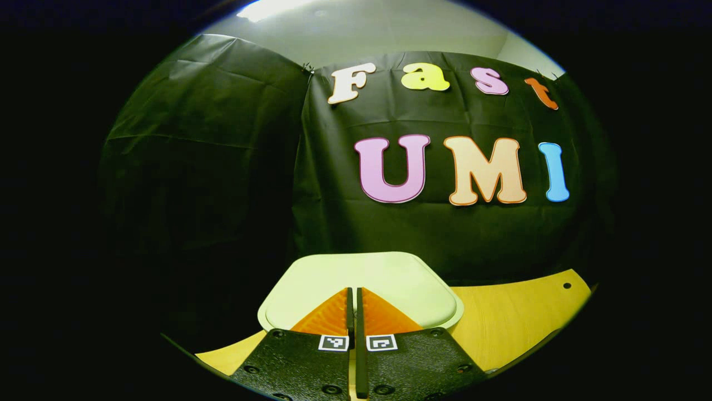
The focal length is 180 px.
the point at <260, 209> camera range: 65.2 cm
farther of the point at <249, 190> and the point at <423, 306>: the point at <249, 190>
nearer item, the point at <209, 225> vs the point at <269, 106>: the point at <209, 225>
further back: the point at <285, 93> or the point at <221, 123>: the point at <285, 93>
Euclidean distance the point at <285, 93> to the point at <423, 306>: 100.6 cm
